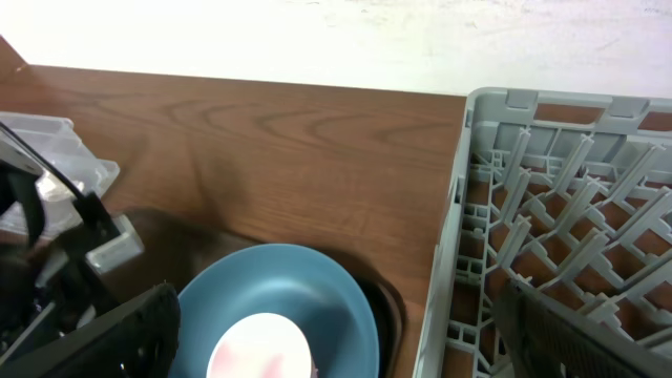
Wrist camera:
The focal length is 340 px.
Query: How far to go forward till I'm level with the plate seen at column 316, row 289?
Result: 19.8 cm
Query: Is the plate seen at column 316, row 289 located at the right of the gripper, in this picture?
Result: No
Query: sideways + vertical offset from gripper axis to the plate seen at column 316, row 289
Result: 1.8 cm left and 16.5 cm down
